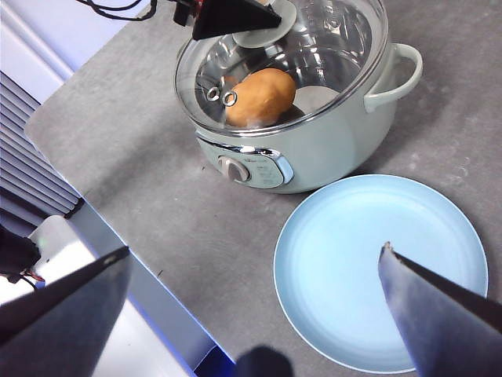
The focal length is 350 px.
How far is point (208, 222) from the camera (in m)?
0.474
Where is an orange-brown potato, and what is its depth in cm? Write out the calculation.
Position in the image: (265, 93)
Endpoints: (238, 98), (293, 98)
Size in the image = 293 - 238 = 55 px
Real size ≈ 6.7 cm
Distance from the camera = focal length × real size / size in the image = 350 × 6.7 / 55 = 42.6 cm
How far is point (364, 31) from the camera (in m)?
0.383
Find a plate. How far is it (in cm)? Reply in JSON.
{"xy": [332, 239], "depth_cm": 40.0}
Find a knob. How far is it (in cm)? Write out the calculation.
Position in the image: (234, 170)
Endpoints: (218, 161), (249, 178)
Size in the image = √((249 - 218)² + (178 - 161)²) = 35 px
Real size ≈ 4.0 cm
Distance from the camera = focal length × real size / size in the image = 350 × 4.0 / 35 = 40.0 cm
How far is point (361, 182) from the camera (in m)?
0.403
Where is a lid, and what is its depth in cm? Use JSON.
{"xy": [333, 46], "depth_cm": 44.6}
